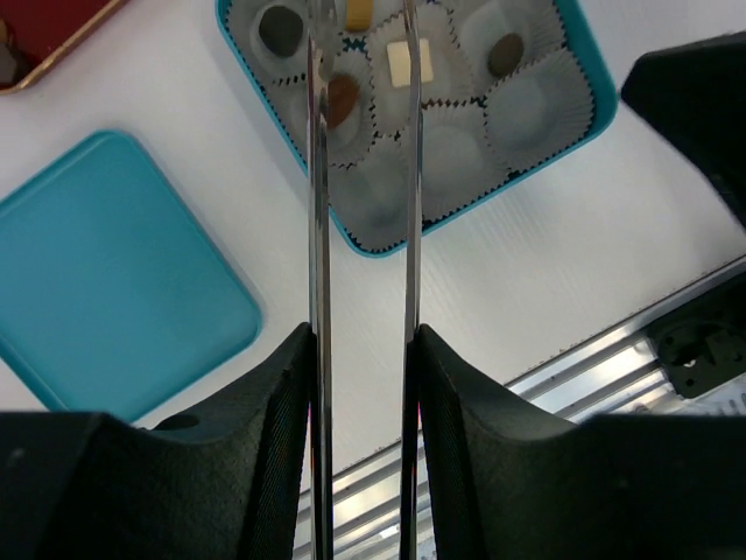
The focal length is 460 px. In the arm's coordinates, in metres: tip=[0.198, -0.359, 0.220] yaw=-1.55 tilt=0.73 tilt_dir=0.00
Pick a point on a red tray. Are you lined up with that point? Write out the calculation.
Red tray: pixel (48, 28)
Going straight down, the gripper lands at: (361, 269)
Offset right in the image: about -0.211 m
Offset up in the image: about 0.165 m
Image right, in the arm's axes = (cos(yaw), sin(yaw)) = (cos(-1.55), sin(-1.55)) = (0.021, -1.000)
Image up, in the arm's axes = (-sin(yaw), cos(yaw)) = (1.000, 0.021)
Move = offset right * image right + offset up * image up = -0.211 * (0.021, -1.000) + 0.165 * (1.000, 0.021) = (0.161, 0.214) m
Target = tip + move = (0.198, -0.359) + (0.161, 0.214) = (0.359, -0.145) m
Length of the move = sqrt(0.161^2 + 0.214^2) = 0.268 m
Lined up (within 0.02 m)? 0.268 >= 0.02, so no
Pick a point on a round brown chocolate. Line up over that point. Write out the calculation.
Round brown chocolate: pixel (506, 55)
Going straight down, the gripper lands at: (361, 269)
Offset right in the image: about 0.095 m
Offset up in the image: about 0.143 m
Image right, in the arm's axes = (cos(yaw), sin(yaw)) = (cos(-1.55), sin(-1.55)) = (0.021, -1.000)
Image up, in the arm's axes = (-sin(yaw), cos(yaw)) = (1.000, 0.021)
Move = offset right * image right + offset up * image up = 0.095 * (0.021, -1.000) + 0.143 * (1.000, 0.021) = (0.145, -0.092) m
Target = tip + move = (0.198, -0.359) + (0.145, -0.092) = (0.343, -0.451) m
Length of the move = sqrt(0.145^2 + (-0.092)^2) = 0.172 m
Lined up before moving (within 0.02 m)? 0.172 >= 0.02, so no
